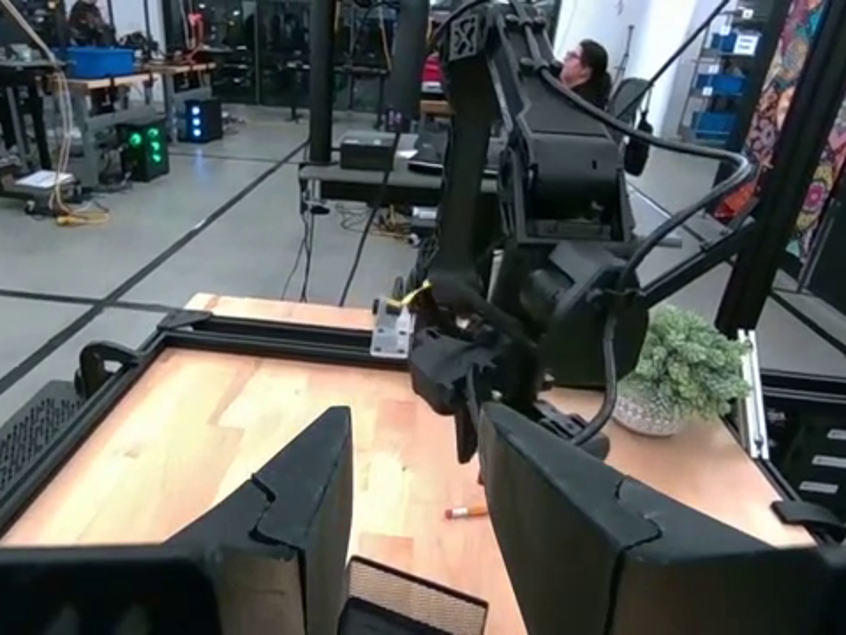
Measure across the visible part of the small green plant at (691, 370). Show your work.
Actual size: about 10.3 cm
Edge pixels: (672, 416), (711, 327)
Apparent size = sqrt((711 - 672)^2 + (416 - 327)^2) = 97 px
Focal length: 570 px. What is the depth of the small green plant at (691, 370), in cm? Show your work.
Depth = focal length * actual size / apparent size = 570 * 10.3 / 97 = 60.5 cm
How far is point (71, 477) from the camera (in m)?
0.544
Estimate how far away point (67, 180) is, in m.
3.904
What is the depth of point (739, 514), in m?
0.550
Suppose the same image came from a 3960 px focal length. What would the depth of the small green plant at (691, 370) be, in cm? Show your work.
Depth = focal length * actual size / apparent size = 3960 * 10.3 / 97 = 420.5 cm
